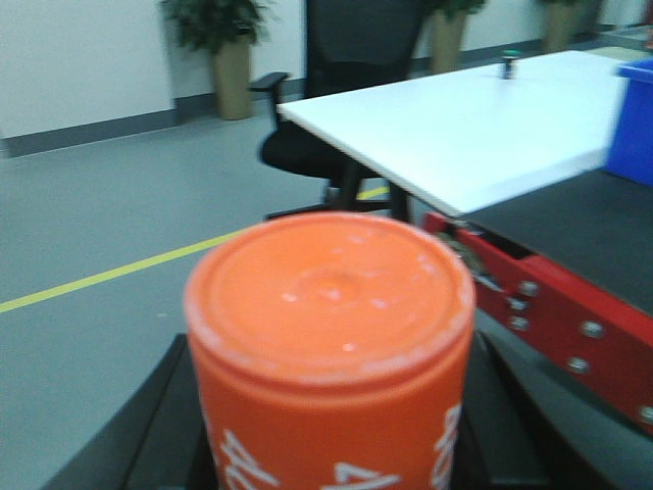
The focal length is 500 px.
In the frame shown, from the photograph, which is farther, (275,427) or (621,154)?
(621,154)

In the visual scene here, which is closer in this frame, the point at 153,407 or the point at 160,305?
the point at 153,407

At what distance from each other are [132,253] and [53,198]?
0.851 metres

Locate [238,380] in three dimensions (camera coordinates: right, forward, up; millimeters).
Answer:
(-13, 71, -21)

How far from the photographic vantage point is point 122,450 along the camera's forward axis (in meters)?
0.081

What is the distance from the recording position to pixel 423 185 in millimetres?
890

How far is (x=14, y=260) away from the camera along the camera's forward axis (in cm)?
233.9

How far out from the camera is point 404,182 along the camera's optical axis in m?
0.927

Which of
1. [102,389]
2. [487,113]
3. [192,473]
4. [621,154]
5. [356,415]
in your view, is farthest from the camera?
[102,389]

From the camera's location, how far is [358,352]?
0.237ft

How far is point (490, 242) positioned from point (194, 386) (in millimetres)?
651

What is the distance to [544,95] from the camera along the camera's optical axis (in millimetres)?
1338

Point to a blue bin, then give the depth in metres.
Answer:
(635, 116), 0.794 metres

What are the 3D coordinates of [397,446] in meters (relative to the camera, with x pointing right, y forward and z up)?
(0.010, 0.073, -0.031)

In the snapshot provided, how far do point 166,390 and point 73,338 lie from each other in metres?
2.033

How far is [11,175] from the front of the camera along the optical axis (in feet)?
10.296

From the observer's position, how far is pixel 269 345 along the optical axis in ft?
0.241

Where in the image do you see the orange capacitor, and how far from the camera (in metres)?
(332, 328), 0.077 metres

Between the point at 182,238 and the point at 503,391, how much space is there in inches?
99.79
